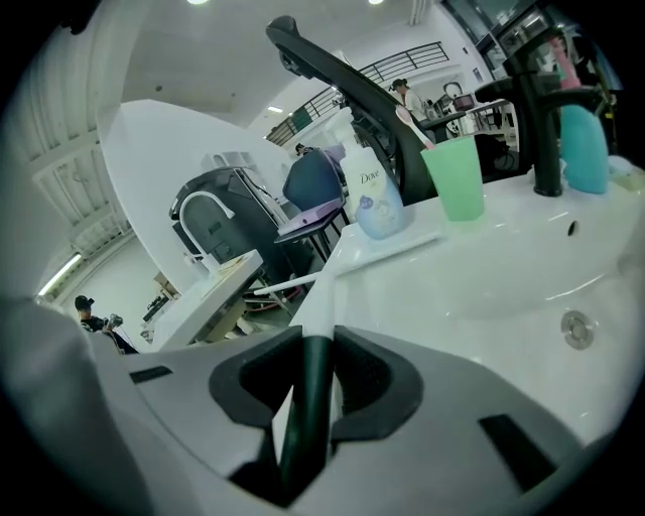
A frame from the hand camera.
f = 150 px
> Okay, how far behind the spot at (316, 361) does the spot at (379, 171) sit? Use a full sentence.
The spot at (379, 171) is farther from the camera than the spot at (316, 361) by 7.7 cm.
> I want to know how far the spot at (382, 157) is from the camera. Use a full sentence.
Relative to the camera, the spot at (382, 157) sits at a depth of 38.3 cm.
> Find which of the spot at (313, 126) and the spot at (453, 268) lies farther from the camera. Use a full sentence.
For the spot at (313, 126) versus the spot at (453, 268), the deeper object is the spot at (313, 126).
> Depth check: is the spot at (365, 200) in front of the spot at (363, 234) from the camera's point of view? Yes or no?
yes
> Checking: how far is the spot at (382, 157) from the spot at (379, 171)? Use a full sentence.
The segment joining the spot at (382, 157) and the spot at (379, 171) has a length of 30.6 cm.
